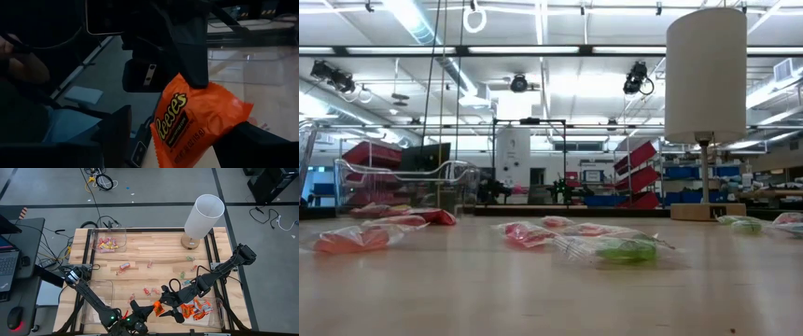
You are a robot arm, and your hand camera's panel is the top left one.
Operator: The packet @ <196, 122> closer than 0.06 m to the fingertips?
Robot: Yep.
